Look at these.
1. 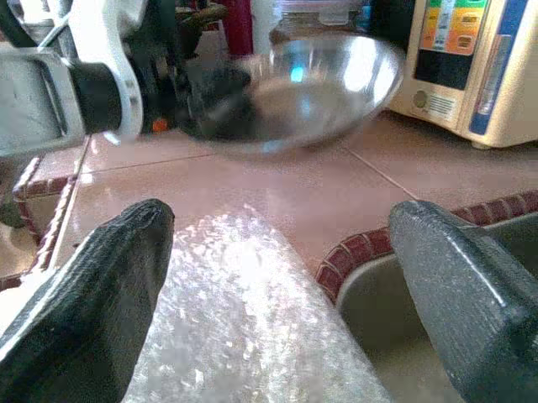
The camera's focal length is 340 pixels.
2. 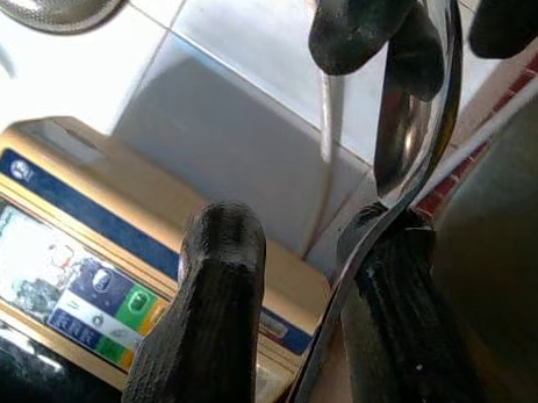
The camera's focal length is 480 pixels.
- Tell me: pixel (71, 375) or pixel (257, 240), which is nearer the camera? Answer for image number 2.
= pixel (257, 240)
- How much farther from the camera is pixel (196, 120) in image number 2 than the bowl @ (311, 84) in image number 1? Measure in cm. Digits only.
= 18.1
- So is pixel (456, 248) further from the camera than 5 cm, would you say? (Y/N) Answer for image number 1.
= Y.
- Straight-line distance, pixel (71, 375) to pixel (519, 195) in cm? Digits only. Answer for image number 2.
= 37.3
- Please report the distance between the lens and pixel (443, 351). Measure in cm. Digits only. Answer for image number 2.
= 6.3
